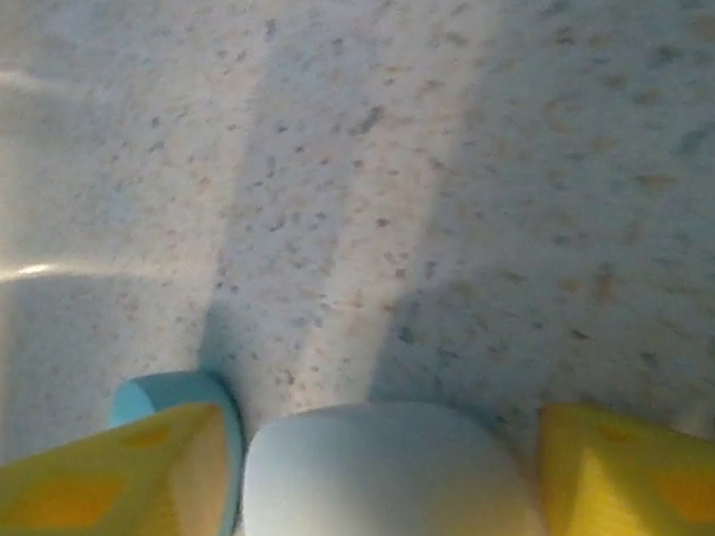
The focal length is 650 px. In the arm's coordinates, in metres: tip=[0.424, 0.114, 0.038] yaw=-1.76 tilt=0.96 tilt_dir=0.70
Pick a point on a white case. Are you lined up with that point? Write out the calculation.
White case: at (386, 503)
Going straight down, the gripper lands at: (415, 428)
Error right in the picture: about 0.001 m
Error up in the picture: about -0.009 m
Picture right, in the arm's axes = (cos(yaw), sin(yaw)) = (cos(-1.76), sin(-1.76)) = (-0.188, -0.982)
Picture up, in the arm's axes = (-sin(yaw), cos(yaw)) = (0.982, -0.188)
Move = error right * picture right + error up * picture up = 0.001 * (-0.188, -0.982) + (-0.009) * (0.982, -0.188) = (-0.009, 0.001) m
Goal = tip + move = (0.424, 0.114) + (-0.009, 0.001) = (0.415, 0.115) m
Distance to move = sqrt((-0.009)^2 + 0.001^2) = 0.009 m
Lined up (within 0.02 m)? 0.009 < 0.02, so yes
